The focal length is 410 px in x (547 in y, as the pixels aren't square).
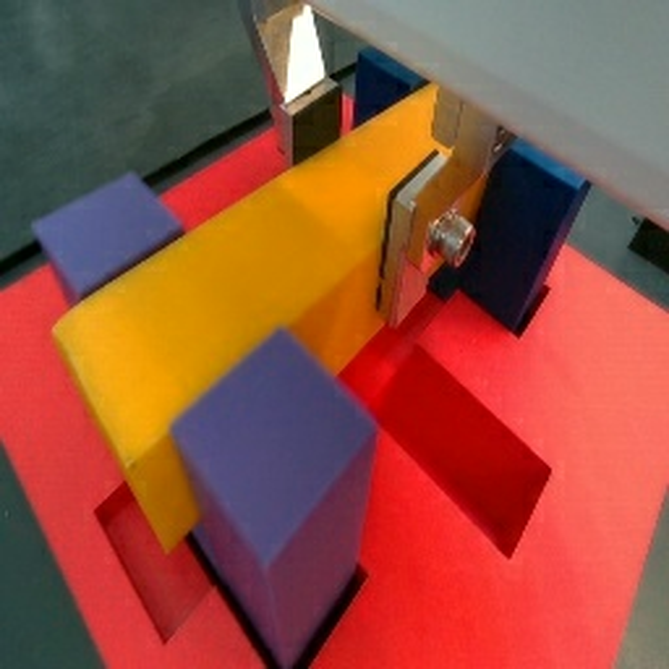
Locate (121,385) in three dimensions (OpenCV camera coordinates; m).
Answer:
(-0.043, 0.008, 0.085)

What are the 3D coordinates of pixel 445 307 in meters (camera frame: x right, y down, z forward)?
(0.053, -0.010, 0.182)

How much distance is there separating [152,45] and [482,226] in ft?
0.852

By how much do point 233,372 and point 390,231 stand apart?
0.053 meters

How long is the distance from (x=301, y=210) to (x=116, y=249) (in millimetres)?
51

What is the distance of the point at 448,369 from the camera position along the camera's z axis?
165 mm

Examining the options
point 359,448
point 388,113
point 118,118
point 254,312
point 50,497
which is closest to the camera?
point 359,448

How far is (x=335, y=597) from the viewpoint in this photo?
118mm

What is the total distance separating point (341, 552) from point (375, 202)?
77mm

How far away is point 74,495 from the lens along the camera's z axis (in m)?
0.131

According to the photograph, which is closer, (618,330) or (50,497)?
(50,497)

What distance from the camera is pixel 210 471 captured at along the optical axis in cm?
7.5

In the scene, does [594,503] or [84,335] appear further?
[594,503]

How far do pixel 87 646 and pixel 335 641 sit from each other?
4.15 inches

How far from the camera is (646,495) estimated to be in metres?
0.142

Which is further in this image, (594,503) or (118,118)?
(118,118)

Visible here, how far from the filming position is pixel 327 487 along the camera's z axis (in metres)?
0.074

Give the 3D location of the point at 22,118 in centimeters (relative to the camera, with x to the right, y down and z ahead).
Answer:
(-18.8, -10.2, 25.1)

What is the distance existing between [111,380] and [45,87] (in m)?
0.251

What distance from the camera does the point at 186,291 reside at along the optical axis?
100 millimetres

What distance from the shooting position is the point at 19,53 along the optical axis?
25.0cm

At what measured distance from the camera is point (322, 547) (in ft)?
0.282

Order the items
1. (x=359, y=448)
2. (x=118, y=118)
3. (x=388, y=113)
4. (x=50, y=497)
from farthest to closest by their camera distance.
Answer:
(x=118, y=118) > (x=388, y=113) > (x=50, y=497) > (x=359, y=448)
